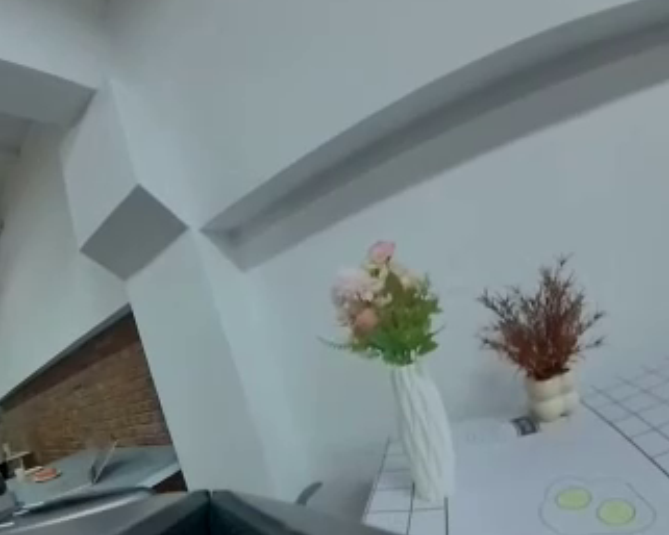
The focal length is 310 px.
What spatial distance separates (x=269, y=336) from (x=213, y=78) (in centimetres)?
85.5

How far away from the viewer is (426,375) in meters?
0.45

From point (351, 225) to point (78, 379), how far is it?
1814 millimetres

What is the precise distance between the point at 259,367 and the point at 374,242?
0.49 meters

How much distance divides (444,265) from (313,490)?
0.65 meters

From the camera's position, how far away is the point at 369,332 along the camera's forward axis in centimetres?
45.8

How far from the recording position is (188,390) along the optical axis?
87.0 centimetres

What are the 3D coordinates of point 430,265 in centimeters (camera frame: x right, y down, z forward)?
(24.7, -0.9, 86.0)

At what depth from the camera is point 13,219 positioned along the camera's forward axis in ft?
5.04

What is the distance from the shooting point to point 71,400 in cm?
141.6

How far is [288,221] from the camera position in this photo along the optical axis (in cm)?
99.2

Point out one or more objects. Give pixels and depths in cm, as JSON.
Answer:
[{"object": "vase", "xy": [426, 425], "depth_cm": 41.9}]

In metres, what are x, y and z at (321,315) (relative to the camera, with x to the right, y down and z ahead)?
(-0.034, 0.140, 0.946)

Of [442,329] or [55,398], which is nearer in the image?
[442,329]

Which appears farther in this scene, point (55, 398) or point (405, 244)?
point (55, 398)

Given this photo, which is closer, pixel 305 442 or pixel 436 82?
pixel 436 82

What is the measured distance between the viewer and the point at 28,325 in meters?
1.43

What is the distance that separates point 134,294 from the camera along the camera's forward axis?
973mm
